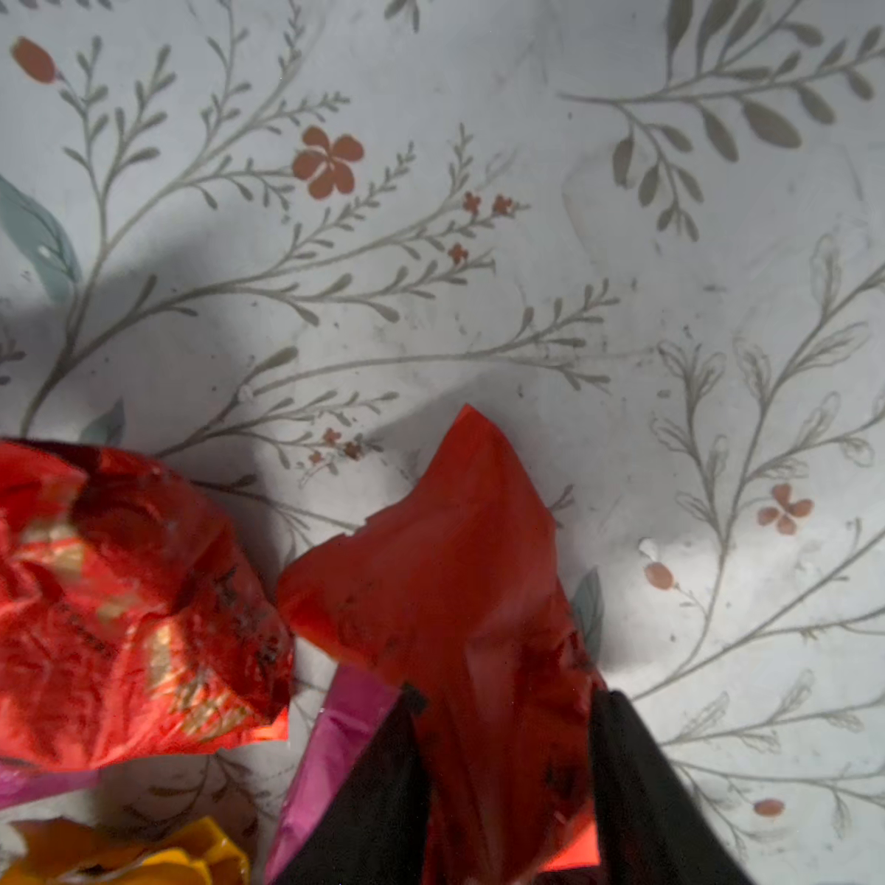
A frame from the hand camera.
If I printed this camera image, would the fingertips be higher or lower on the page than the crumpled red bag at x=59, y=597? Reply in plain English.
In the camera image, the fingertips appear lower than the crumpled red bag at x=59, y=597.
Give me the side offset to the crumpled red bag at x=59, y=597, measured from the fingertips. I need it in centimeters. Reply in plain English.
The side offset from the fingertips to the crumpled red bag at x=59, y=597 works out to 8.1 centimeters to the left.
